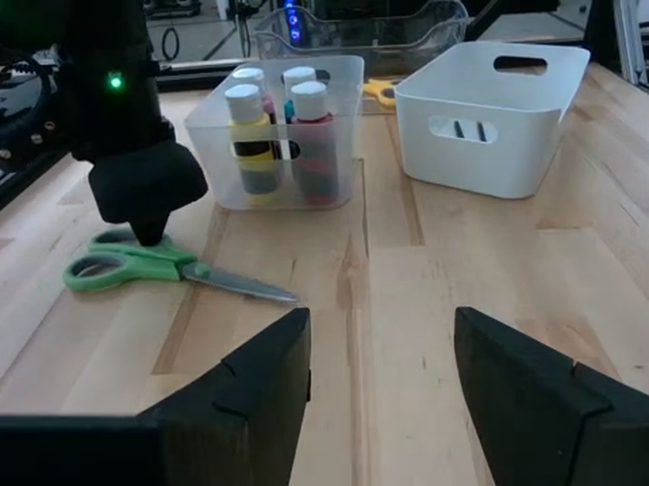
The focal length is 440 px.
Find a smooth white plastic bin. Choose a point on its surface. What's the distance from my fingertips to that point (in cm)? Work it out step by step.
Where the fingertips would meet: at (385, 323), depth ≈ 11.0 cm
Smooth white plastic bin: at (446, 157), depth ≈ 37.8 cm
Forward = object depth - fingertip depth = 37.8 - 11.0 = 26.8 cm
Right of the fingertips ≈ 7.8 cm
Down from the fingertips ≈ -9.7 cm
Distance = √(forward² + right² + down²) = √(26.8² + 7.8² + (-9.7)²) = 29.5 cm
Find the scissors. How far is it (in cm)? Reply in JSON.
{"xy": [119, 262], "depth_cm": 33.1}
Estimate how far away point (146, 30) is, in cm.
28.5
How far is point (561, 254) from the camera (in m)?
0.314
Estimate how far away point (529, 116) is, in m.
0.321
